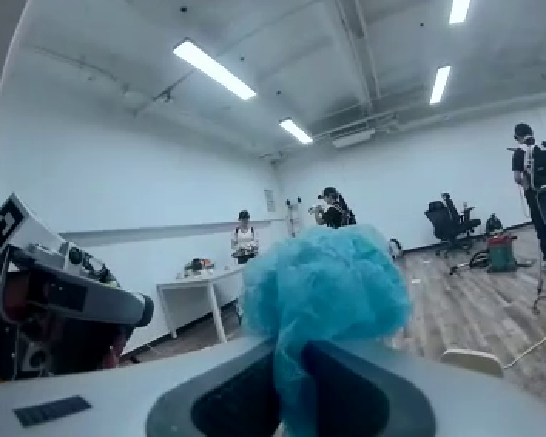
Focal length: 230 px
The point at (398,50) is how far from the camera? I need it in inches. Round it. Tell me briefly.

In this image, the depth of the point at (398,50) is roughly 119 inches.

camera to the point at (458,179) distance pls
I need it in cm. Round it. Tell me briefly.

In this image, the depth of the point at (458,179) is roughly 416 centimeters.

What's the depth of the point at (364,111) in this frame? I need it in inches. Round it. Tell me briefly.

The distance between the lens and the point at (364,111) is 179 inches.

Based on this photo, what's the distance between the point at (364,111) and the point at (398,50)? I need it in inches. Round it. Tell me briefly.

Between the point at (364,111) and the point at (398,50), the distance is 63 inches.

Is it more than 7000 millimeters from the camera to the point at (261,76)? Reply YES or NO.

NO

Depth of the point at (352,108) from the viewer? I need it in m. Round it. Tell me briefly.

The point at (352,108) sits 4.62 meters from the camera.

